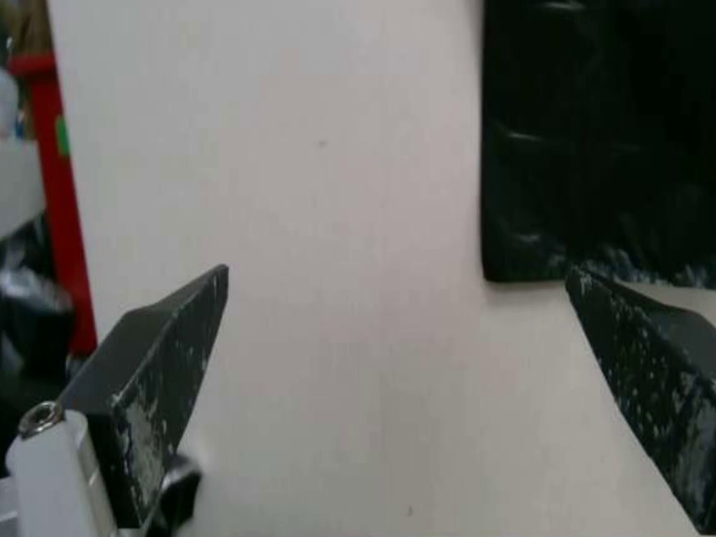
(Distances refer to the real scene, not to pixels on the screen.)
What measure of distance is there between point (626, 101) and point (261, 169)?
0.337 metres

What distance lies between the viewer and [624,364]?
0.097 meters

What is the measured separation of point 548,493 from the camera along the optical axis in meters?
0.458

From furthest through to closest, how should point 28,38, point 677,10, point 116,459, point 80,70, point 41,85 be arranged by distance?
point 28,38, point 41,85, point 80,70, point 677,10, point 116,459

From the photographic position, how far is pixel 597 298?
0.356 ft

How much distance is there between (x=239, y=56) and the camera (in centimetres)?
40.1

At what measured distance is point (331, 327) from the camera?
17.51 inches

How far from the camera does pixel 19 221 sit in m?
0.674

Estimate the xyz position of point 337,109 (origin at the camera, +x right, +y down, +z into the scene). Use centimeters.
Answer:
(-2.0, -11.6, 40.0)

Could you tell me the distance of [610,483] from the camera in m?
0.446

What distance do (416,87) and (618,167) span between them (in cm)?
18.8

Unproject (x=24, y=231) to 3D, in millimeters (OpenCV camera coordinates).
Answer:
(-496, -41, 606)

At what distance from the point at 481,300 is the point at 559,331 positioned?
0.277 ft

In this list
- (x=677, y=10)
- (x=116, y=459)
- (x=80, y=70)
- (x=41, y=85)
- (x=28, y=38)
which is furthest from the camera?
(x=28, y=38)

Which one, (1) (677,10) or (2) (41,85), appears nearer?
(1) (677,10)

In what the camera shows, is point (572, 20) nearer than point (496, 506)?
Yes

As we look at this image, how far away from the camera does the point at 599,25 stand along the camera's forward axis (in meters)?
0.338

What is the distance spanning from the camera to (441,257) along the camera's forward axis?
41.7 centimetres

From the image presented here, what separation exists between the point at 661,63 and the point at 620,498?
34.1cm

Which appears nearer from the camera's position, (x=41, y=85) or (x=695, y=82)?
(x=695, y=82)

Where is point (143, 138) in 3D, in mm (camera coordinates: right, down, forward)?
(-223, -101, 427)

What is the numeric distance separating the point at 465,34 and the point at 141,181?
0.346 m

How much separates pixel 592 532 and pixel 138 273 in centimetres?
55.7
